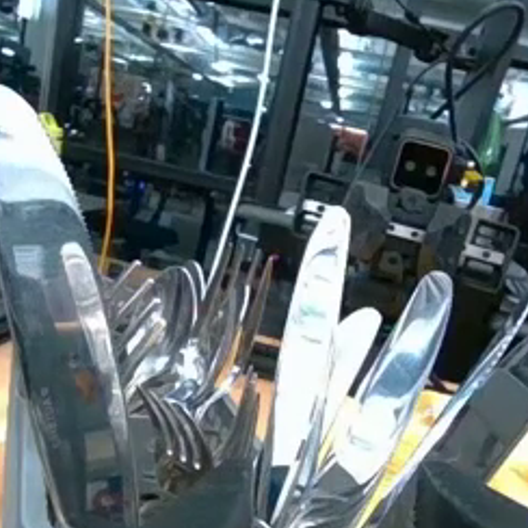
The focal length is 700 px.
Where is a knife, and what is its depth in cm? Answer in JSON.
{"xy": [48, 282], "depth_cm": 12.9}
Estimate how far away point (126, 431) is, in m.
0.141
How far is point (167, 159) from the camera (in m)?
3.593
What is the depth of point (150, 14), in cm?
346.7
